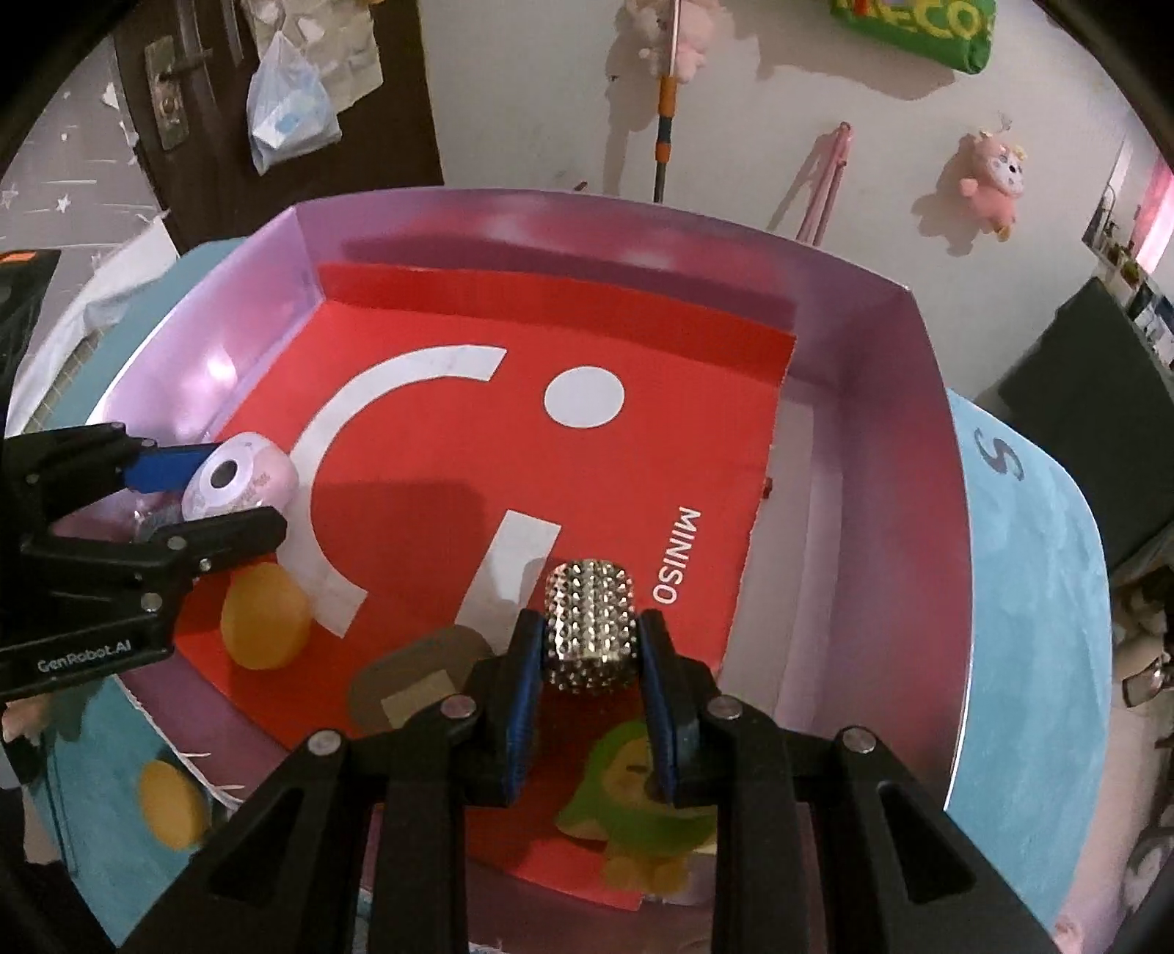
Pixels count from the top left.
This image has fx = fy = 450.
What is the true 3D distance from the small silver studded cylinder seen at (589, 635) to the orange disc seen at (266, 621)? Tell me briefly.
10.6 cm
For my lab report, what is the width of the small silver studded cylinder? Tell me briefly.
Best guess: 2.3 cm.
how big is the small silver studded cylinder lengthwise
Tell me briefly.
Estimated 3.6 cm.
